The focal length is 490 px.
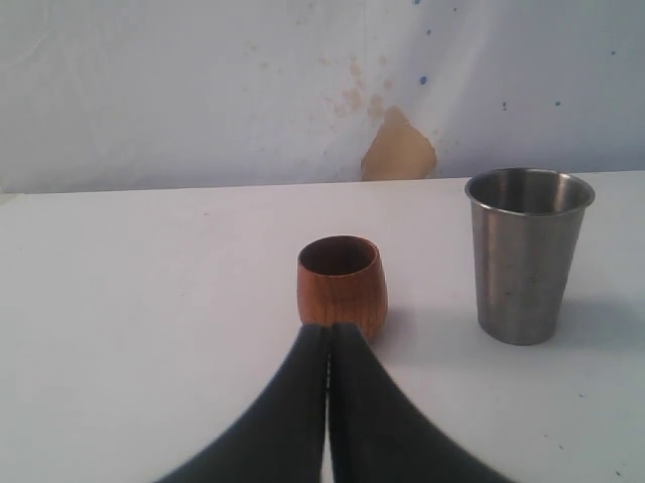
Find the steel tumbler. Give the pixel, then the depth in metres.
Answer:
(529, 258), 0.352 metres

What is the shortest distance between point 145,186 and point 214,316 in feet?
1.47

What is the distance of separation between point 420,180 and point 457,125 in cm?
9.6

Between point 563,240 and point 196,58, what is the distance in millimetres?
583

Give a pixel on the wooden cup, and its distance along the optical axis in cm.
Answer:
[342, 288], 38.3 cm

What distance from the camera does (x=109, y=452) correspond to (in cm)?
34.1

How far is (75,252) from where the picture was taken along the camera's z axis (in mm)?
629

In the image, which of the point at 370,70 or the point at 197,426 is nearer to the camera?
the point at 197,426

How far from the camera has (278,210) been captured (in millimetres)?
697

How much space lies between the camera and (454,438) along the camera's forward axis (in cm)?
32.3

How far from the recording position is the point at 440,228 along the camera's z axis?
59.9 centimetres

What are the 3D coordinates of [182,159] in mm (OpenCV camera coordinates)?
(-226, -99, 816)

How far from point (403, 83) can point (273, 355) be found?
463mm

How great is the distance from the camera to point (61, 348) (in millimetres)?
451

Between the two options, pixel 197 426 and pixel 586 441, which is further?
pixel 197 426

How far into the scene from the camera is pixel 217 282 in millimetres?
533

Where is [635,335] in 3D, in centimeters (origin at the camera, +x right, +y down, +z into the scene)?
(24.7, 9.1, 39.4)

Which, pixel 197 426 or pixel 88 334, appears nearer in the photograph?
pixel 197 426

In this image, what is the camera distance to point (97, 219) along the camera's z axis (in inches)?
28.35
